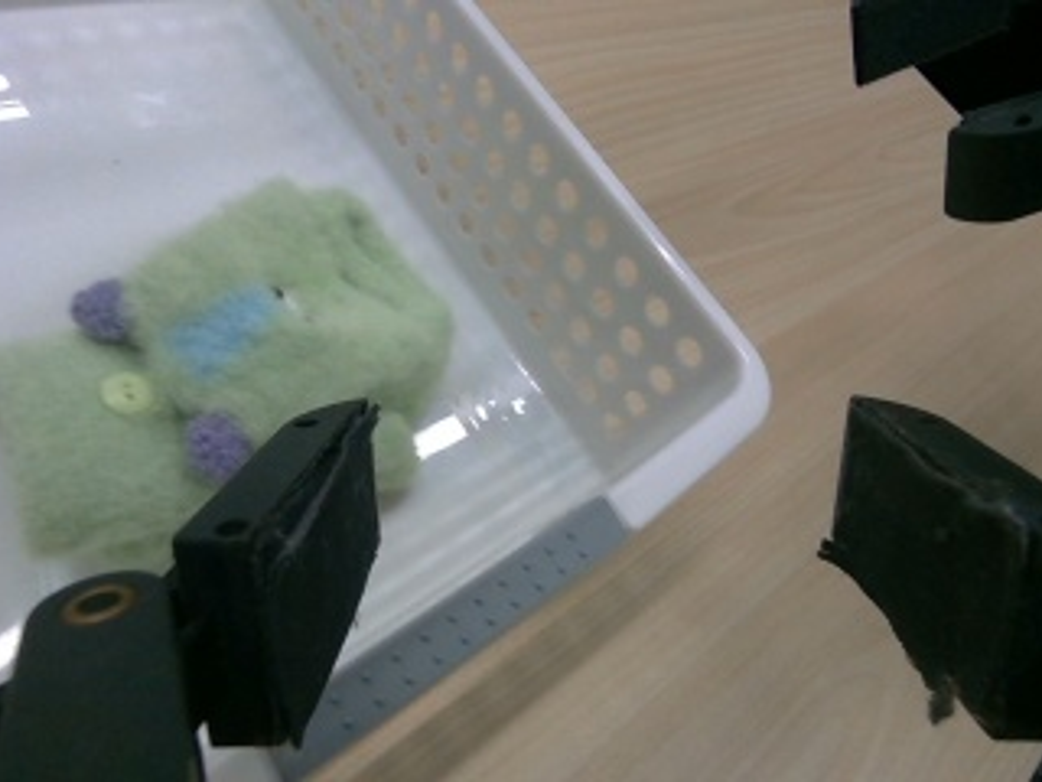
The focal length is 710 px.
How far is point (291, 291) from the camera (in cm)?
18.8
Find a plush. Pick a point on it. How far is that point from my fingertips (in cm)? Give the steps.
Where the fingertips would meet: at (614, 438), depth ≈ 11.4 cm
Plush: at (271, 317), depth ≈ 17.7 cm
Forward = object depth - fingertip depth = 17.7 - 11.4 = 6.3 cm
Right of the fingertips ≈ -8.0 cm
Down from the fingertips ≈ -2.6 cm
Total distance = sqrt(forward^2 + right^2 + down^2) = sqrt(6.3^2 + (-8.0)^2 + (-2.6)^2) = 10.5 cm
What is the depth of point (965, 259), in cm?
41.7
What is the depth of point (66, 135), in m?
0.238
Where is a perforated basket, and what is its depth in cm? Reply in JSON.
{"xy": [73, 122], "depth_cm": 24.1}
